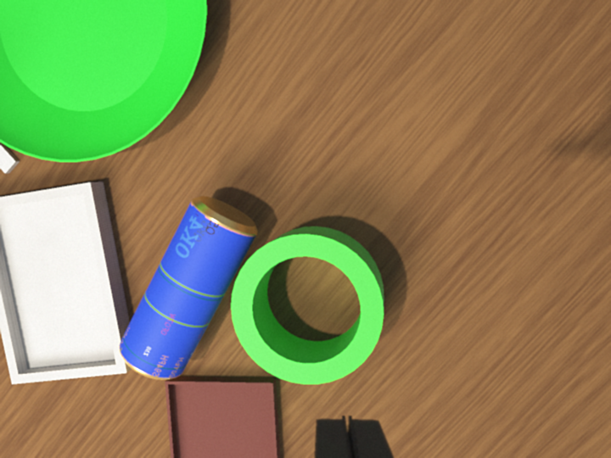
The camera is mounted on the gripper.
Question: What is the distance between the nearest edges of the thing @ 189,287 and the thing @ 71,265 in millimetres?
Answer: ~8 millimeters.

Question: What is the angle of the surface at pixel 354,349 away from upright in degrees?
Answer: ~90°.

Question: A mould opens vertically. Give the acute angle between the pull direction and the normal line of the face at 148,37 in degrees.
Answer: ~0°.

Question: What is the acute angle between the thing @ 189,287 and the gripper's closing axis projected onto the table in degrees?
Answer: ~62°.

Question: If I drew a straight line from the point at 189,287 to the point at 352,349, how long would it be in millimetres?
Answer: ~121 millimeters.

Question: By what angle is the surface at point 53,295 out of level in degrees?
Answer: ~0°.

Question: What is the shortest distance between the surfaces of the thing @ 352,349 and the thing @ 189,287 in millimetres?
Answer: ~6 millimeters.

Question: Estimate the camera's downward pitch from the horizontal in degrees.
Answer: ~79°.

